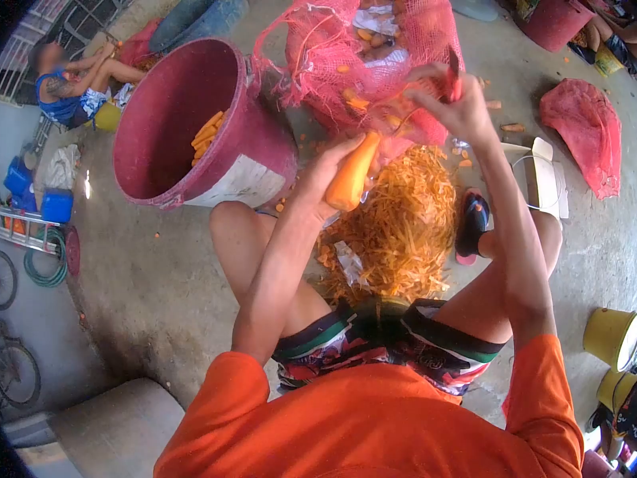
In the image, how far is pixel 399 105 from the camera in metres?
0.287

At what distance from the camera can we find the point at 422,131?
398 millimetres

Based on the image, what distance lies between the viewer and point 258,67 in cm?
41.3

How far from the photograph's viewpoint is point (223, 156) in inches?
17.40

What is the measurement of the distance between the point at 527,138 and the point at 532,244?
33.11 inches

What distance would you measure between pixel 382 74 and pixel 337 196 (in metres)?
0.255

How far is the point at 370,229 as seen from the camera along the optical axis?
0.771 m

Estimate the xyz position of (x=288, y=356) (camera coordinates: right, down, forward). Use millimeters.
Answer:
(-56, 211, 408)

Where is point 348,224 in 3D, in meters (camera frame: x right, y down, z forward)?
(0.101, -0.048, 0.828)

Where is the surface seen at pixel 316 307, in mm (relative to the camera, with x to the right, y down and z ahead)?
(-4, 127, 445)

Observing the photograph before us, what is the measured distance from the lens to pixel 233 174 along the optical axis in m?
0.526

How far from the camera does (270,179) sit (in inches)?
27.88

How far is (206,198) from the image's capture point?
0.552 m

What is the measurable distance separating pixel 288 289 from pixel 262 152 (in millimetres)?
387

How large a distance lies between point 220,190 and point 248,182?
0.093 metres

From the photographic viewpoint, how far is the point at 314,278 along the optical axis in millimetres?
898

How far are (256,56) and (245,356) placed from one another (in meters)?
0.579

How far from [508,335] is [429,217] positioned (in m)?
0.430

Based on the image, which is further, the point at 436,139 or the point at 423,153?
the point at 423,153
